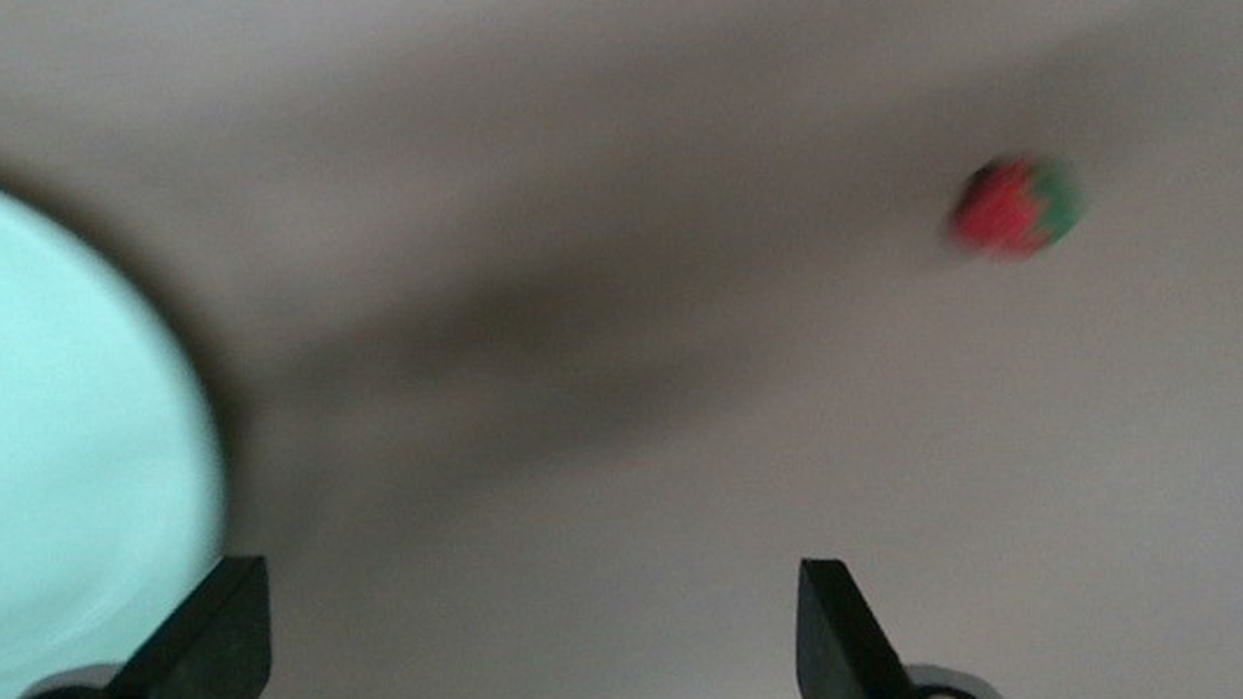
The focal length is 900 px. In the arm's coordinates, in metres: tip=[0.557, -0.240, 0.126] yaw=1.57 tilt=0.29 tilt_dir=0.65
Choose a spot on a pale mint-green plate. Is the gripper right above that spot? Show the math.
Pale mint-green plate: at (33, 454)
Where the gripper would land: (486, 307)
Gap right in the image ≈ -0.139 m
Gap up in the image ≈ -0.033 m
Image right, in the arm's axes = (cos(yaw), sin(yaw)) = (cos(1.57), sin(1.57)) = (0.001, 1.000)
Image up, in the arm's axes = (-sin(yaw), cos(yaw)) = (-1.000, 0.001)
Move = gap right × image right + gap up × image up = -0.139 × (0.001, 1.000) + (-0.033) × (-1.000, 0.001) = (0.033, -0.139) m
Goal = tip + move = (0.557, -0.240) + (0.033, -0.139) = (0.590, -0.379) m
Length of the move = √(0.033² + (-0.139)²) = 0.143 m
Lined up (within 0.02 m)? 0.143 ≥ 0.02, so no
